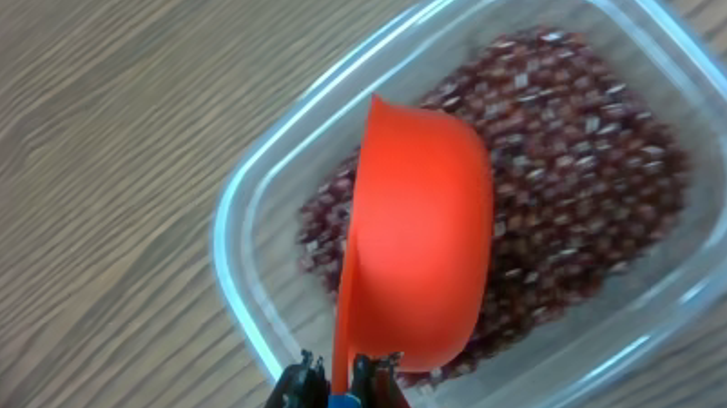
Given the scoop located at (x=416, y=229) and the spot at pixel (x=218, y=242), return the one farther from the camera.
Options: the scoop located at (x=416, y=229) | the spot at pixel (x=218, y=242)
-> the spot at pixel (x=218, y=242)
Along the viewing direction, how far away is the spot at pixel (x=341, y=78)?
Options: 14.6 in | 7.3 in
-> 7.3 in
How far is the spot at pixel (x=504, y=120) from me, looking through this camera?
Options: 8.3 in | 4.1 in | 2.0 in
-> 8.3 in
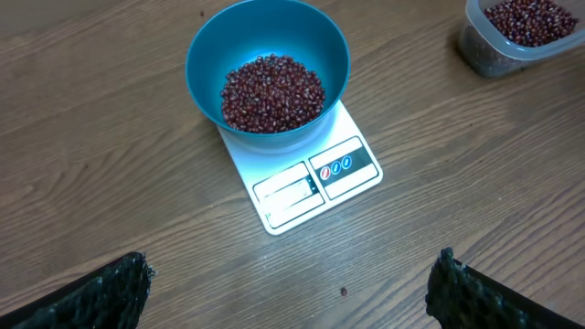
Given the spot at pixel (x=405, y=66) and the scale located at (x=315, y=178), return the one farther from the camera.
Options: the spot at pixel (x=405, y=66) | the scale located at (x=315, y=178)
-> the spot at pixel (x=405, y=66)
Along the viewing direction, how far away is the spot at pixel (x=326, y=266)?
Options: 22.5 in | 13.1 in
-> 13.1 in
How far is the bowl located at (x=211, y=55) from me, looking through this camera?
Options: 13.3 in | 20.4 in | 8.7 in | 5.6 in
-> 13.3 in
